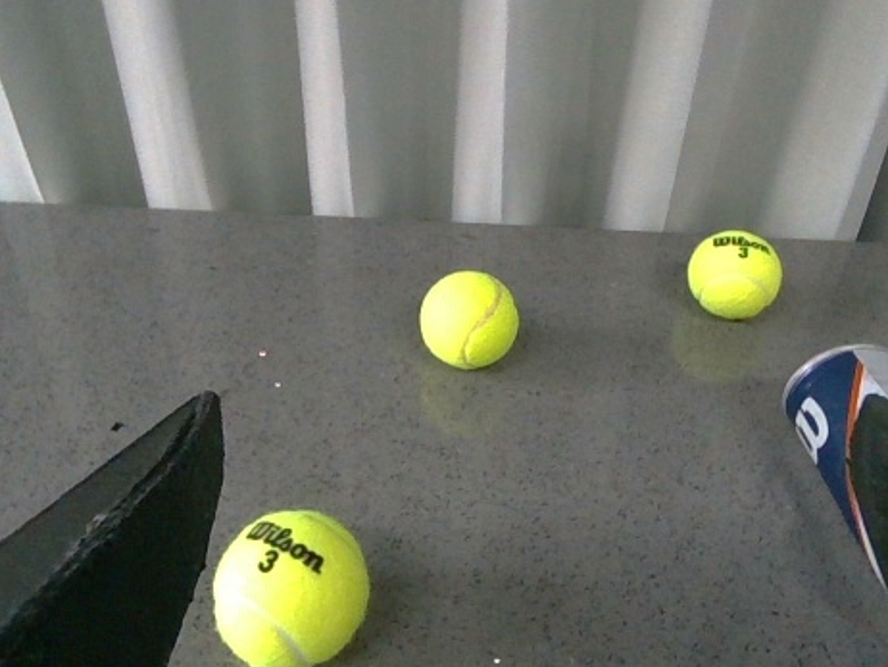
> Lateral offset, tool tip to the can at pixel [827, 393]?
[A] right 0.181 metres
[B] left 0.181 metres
[A] right 0.181 metres
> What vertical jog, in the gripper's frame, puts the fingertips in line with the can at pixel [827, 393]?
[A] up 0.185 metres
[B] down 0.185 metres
[B] down 0.185 metres
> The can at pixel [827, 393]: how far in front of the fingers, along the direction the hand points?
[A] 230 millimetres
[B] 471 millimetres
[A] 230 millimetres
